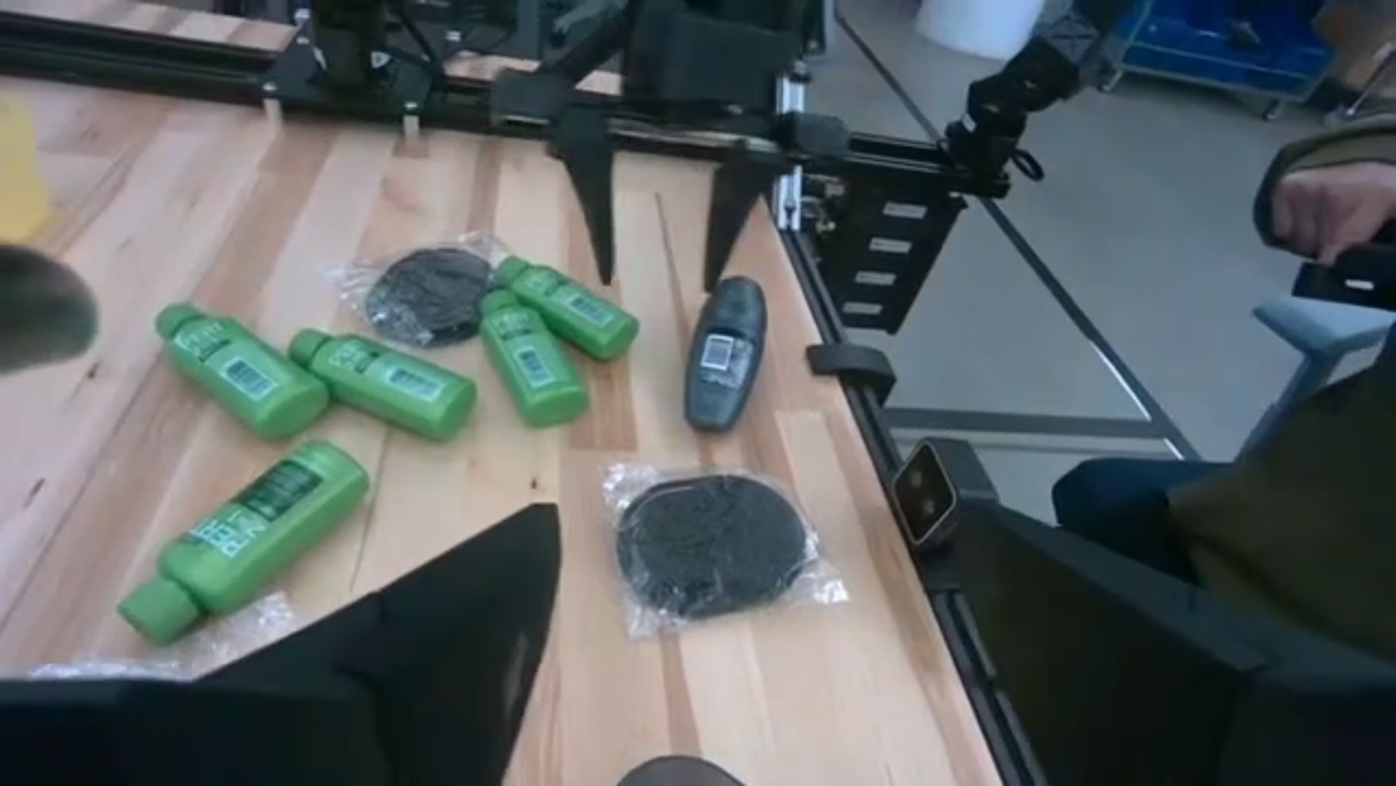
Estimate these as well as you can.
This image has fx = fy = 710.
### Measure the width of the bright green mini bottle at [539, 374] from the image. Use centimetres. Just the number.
3.6

